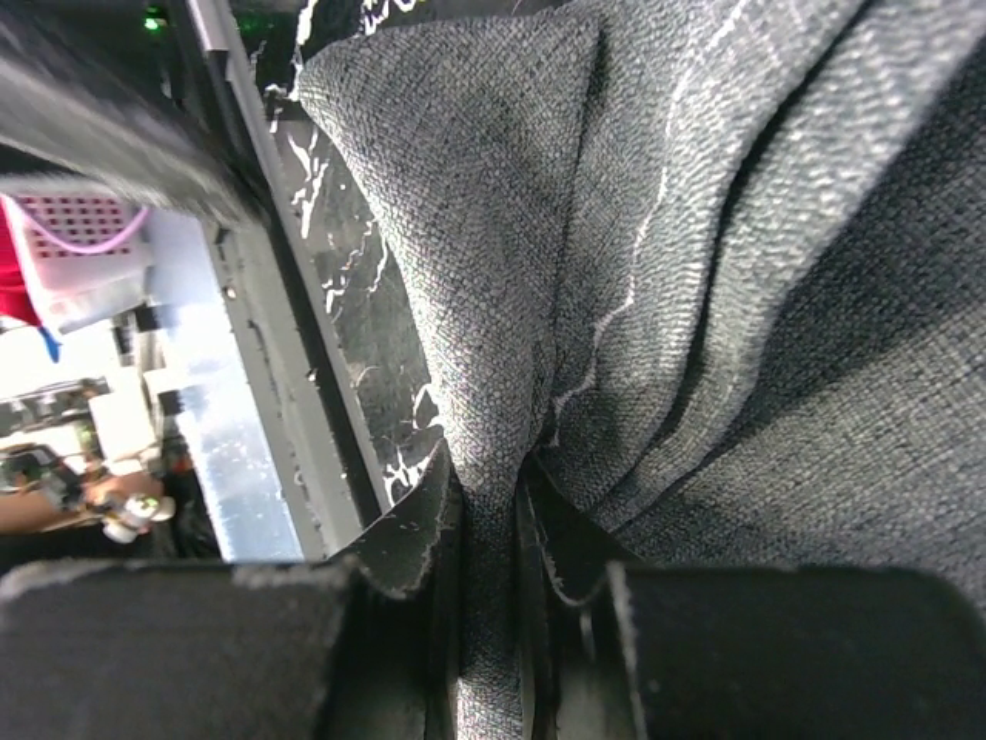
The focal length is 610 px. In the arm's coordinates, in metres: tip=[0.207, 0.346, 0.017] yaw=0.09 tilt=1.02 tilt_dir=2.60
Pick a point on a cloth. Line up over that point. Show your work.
Cloth: pixel (683, 230)
Spot straight below the gripper: (528, 442)
Error right in the image: about 0.056 m
Error up in the image: about 0.059 m
Image right, in the arm's axes = (cos(yaw), sin(yaw)) = (cos(0.09), sin(0.09)) = (0.996, 0.090)
Image up, in the arm's axes = (-sin(yaw), cos(yaw)) = (-0.090, 0.996)
Move = error right * image right + error up * image up = 0.056 * (0.996, 0.090) + 0.059 * (-0.090, 0.996) = (0.050, 0.064) m
New position = tip + move = (0.207, 0.346) + (0.050, 0.064) = (0.257, 0.410) m
Length of the move = sqrt(0.050^2 + 0.064^2) = 0.081 m
Lined up before moving (within 0.02 m)? 0.081 >= 0.02, so no
